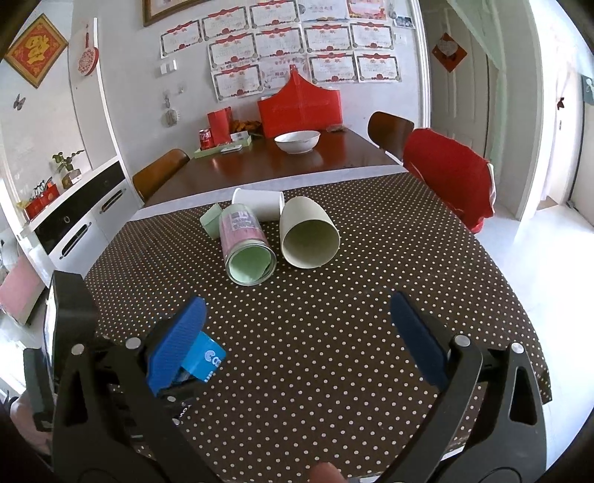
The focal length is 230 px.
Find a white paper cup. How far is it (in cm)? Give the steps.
Position in the image: (310, 239)
Endpoints: (280, 232), (338, 232)
Size in pixels = 338 − 280 = 58 px
Physical size ≈ 7.9 cm
Depth = focal length × physical size / size in pixels = 230 × 7.9 / 58 = 31.3 cm
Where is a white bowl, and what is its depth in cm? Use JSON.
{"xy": [300, 141], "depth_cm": 74.8}
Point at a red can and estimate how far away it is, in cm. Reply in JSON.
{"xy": [207, 141], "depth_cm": 109.8}
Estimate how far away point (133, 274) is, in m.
0.362
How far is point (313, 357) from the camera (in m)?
0.216
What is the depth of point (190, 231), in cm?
46.0
